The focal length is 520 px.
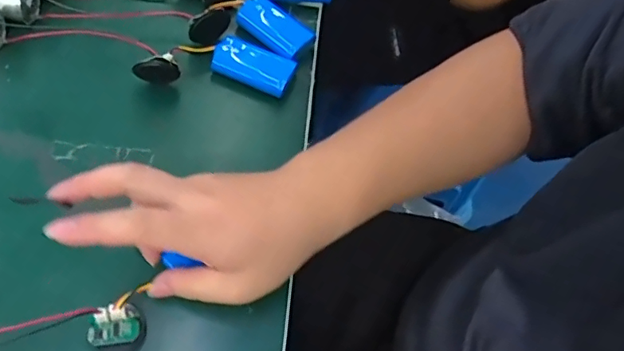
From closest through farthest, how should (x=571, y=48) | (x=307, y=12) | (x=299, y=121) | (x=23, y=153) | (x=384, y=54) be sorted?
(x=571, y=48), (x=23, y=153), (x=299, y=121), (x=307, y=12), (x=384, y=54)

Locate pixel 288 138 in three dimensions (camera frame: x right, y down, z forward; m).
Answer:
(-0.023, -0.033, 0.459)

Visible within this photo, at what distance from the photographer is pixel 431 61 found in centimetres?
77.6

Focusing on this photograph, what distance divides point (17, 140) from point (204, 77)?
165 millimetres

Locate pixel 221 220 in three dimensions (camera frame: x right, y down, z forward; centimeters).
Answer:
(-5.4, 2.6, 30.1)

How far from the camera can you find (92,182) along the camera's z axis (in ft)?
0.987

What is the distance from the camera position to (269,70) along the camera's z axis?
44.2cm

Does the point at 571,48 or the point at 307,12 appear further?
the point at 307,12

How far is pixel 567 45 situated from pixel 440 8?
1.216 feet

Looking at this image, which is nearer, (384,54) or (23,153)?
(23,153)

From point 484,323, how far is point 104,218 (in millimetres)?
252

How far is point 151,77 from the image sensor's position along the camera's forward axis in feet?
1.363

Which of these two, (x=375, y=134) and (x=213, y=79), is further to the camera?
(x=213, y=79)

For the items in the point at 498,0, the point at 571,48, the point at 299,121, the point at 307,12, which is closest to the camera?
the point at 571,48

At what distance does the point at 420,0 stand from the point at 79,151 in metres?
0.473

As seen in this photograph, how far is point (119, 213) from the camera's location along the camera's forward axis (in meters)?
0.275

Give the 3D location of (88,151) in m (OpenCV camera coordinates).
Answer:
(-0.179, -0.020, 0.397)

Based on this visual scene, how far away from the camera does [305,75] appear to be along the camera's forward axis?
461mm

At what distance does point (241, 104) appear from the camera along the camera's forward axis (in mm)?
459

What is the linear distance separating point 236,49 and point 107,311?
0.240 m

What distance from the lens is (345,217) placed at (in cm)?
34.4

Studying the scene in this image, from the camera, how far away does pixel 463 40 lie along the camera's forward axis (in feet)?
2.390

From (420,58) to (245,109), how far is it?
395 millimetres
